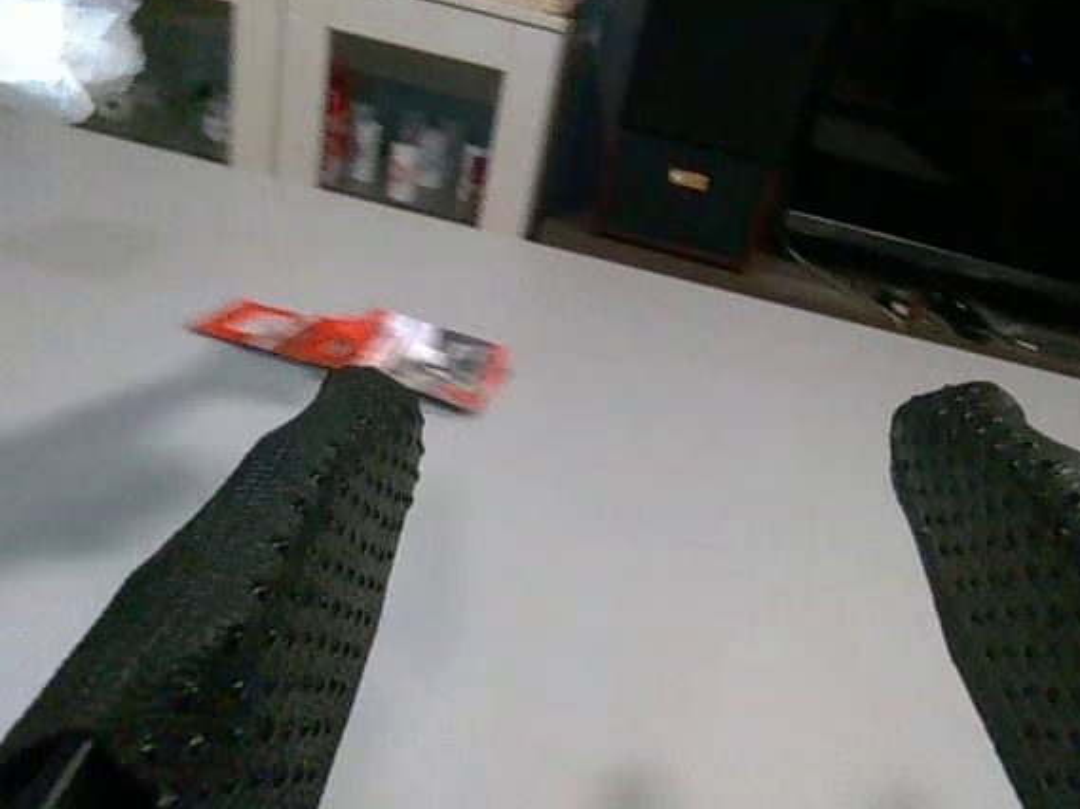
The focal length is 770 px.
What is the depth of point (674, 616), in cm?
26.7
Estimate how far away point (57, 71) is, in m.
0.21
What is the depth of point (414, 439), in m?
0.10
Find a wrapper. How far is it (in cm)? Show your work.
Position in the image: (353, 337)
Edge pixels: (232, 304), (501, 383)
Size in the image = √((501 − 232)² + (383 − 304)²) = 280 px
True size ≈ 14.9 cm
Distance = focal length × true size ÷ size in the image = 770 × 14.9 ÷ 280 = 41.0 cm
